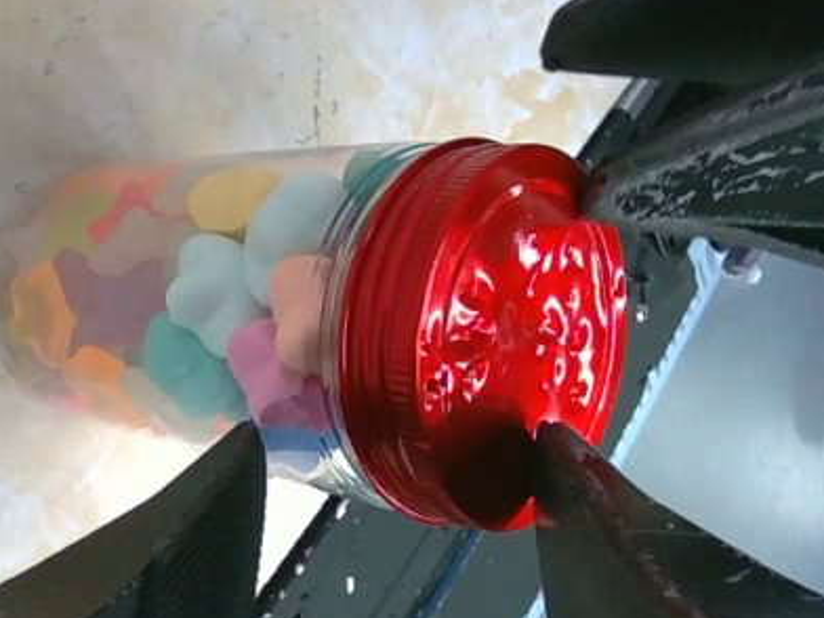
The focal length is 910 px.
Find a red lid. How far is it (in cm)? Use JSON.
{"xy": [486, 276], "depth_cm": 13.6}
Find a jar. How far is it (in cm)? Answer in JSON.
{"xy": [356, 295], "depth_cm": 13.4}
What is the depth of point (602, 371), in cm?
16.0
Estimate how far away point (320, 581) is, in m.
0.287
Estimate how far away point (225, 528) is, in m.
0.112
